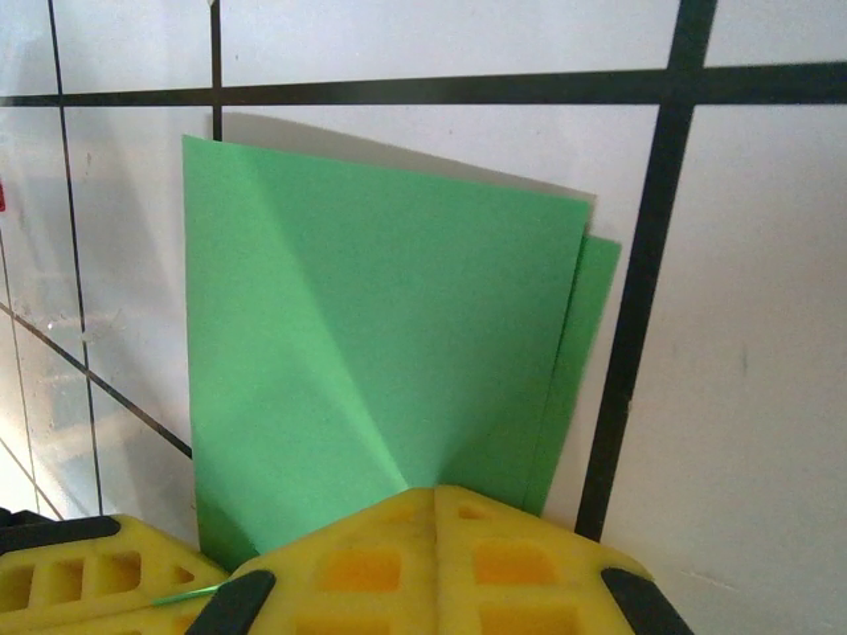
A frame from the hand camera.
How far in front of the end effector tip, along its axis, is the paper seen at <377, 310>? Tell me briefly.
2.0 cm forward.
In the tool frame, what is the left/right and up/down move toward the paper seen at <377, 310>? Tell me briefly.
Correction is 1.0 cm left and 3.1 cm up.
